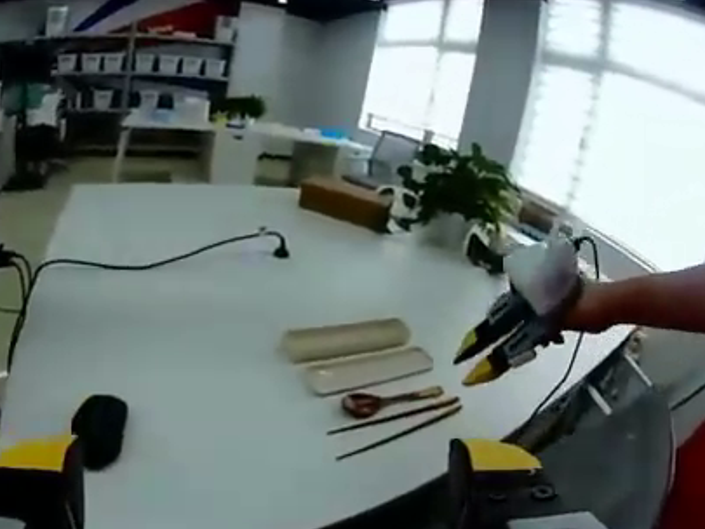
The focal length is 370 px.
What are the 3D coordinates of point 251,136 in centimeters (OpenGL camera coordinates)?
(-88.2, 117.0, -312.0)

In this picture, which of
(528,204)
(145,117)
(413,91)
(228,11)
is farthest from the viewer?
(228,11)

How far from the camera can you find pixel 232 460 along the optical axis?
356mm

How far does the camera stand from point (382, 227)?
1207mm

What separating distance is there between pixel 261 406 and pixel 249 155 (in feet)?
10.120

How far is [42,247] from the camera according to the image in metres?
1.989

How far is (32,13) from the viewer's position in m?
3.028

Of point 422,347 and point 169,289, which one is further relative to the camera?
point 422,347

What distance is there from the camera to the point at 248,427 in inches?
15.97

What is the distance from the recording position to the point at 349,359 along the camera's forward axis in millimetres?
579

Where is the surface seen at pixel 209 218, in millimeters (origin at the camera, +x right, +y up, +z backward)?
(-393, 131, -965)

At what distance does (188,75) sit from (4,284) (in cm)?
443.7

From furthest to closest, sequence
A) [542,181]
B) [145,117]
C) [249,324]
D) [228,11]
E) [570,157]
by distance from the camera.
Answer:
[228,11]
[145,117]
[542,181]
[570,157]
[249,324]

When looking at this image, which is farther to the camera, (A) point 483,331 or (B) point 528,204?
(B) point 528,204

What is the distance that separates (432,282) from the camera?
953mm

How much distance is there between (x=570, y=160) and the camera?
96.31 inches

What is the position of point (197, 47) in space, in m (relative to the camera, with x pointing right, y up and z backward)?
(-2.264, 3.460, -4.707)

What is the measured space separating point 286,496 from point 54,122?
4.996 meters

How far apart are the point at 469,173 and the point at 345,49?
15.814ft

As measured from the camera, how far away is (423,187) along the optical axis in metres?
1.214

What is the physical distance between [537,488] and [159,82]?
6123 mm

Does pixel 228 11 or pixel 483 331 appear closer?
pixel 483 331

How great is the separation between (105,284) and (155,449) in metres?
0.377
